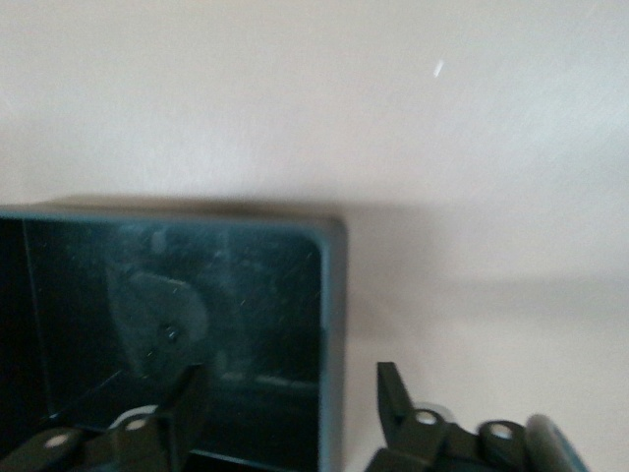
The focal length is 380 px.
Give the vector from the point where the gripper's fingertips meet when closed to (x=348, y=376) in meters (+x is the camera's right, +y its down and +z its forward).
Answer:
(0.036, 0.051, 0.138)

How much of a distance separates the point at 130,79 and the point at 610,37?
336 mm

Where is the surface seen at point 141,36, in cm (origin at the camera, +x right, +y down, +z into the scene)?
(-13.9, -15.9, 29.8)

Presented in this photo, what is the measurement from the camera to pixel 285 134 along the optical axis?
0.282 meters

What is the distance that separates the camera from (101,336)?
1.083 ft

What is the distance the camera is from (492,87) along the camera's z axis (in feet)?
0.797

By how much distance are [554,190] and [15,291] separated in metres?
0.426

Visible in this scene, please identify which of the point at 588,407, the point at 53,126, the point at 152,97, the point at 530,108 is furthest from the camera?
the point at 53,126

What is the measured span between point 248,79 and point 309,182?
0.293 feet

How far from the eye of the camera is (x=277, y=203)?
0.291m

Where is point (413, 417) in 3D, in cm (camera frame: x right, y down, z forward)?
(2.8, 5.3, 11.1)

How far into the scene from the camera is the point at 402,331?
28.6cm

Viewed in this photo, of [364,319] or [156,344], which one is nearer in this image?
[364,319]

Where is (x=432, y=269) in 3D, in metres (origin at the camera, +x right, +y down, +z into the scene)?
(0.083, 0.023, 0.272)

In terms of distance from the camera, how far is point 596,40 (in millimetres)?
225

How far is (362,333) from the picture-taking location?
293 mm

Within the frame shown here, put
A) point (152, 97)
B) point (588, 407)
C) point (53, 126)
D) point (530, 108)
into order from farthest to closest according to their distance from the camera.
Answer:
point (53, 126) > point (152, 97) > point (588, 407) > point (530, 108)

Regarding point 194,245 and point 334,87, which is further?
point 194,245

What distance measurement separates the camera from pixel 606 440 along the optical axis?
10.34 inches

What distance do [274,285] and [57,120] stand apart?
0.243m

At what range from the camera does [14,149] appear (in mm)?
345

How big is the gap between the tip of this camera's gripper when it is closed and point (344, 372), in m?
0.141

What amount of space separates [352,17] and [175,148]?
16.7 centimetres

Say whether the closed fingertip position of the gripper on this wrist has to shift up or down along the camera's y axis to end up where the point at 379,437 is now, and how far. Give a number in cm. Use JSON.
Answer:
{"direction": "down", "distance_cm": 10.1}

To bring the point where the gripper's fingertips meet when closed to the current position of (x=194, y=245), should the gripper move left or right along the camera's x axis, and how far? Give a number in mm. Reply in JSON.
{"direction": "left", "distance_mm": 84}

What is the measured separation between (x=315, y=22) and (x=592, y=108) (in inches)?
7.35
